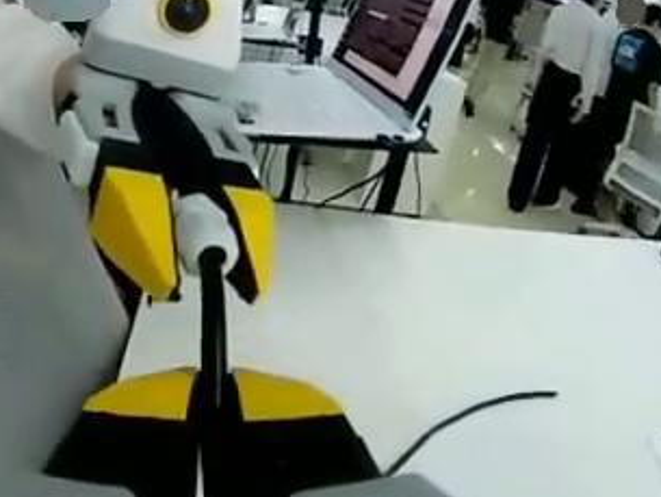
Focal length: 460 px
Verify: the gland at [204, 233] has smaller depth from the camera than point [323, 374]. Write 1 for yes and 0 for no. 1
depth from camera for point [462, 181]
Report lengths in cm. 313.3 centimeters
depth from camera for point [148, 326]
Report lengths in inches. 16.2 inches
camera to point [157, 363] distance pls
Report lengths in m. 0.379 meters
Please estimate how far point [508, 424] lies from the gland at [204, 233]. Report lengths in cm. 39.6 centimeters
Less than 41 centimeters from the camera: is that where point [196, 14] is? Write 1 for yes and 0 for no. 1
